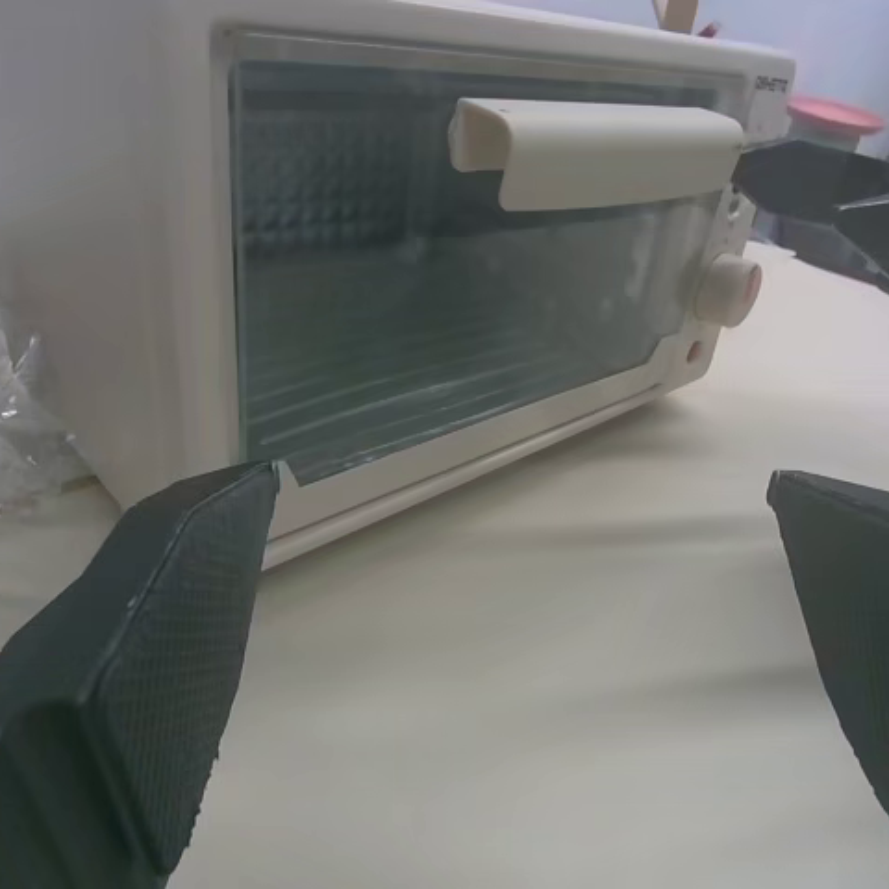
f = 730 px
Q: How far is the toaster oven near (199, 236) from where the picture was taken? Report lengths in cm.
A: Approximately 16.5 centimeters.
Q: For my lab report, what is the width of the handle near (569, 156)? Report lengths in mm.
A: Approximately 29 millimeters.
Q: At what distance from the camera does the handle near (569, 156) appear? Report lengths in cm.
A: Approximately 20.5 centimeters.
